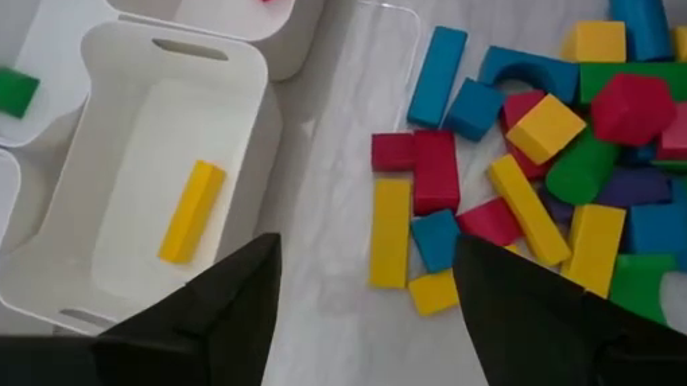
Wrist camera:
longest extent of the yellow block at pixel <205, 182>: 0.075 m
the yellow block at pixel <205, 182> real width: 0.026 m
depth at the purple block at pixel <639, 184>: 0.284 m
